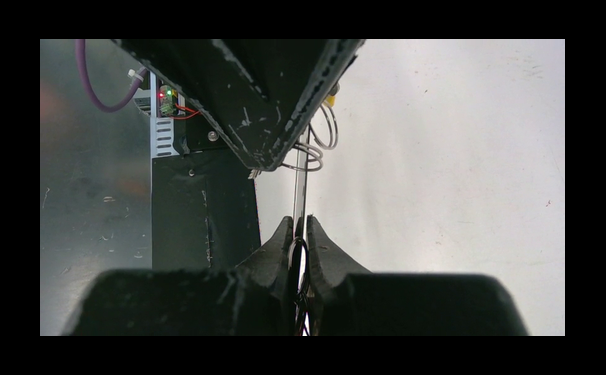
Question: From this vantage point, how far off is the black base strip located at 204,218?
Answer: 33 cm.

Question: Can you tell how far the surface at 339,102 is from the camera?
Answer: 39 cm.

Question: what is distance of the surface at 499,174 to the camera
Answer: 38 cm.

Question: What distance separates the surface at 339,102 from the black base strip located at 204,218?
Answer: 25 cm.

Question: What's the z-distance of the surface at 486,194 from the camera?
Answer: 37 cm.

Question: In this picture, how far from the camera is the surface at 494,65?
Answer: 43 cm.

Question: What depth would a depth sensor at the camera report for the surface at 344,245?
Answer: 34 cm.

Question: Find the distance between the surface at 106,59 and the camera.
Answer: 37 cm.

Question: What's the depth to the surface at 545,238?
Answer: 36 cm.

